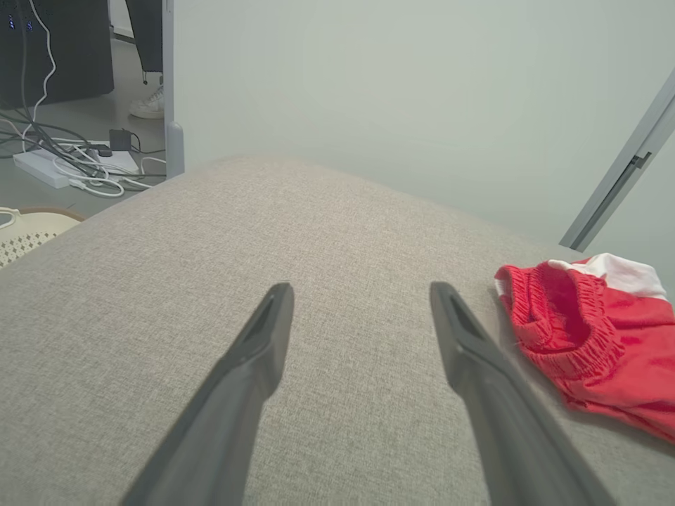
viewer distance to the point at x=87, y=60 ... 1.605 metres
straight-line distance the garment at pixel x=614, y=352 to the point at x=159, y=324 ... 0.292 metres
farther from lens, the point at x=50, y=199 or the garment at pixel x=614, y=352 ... the point at x=50, y=199
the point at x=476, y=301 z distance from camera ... 0.291 metres
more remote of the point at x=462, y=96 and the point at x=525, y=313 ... the point at x=462, y=96
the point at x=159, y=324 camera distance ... 0.223 metres
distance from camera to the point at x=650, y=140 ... 0.623 metres
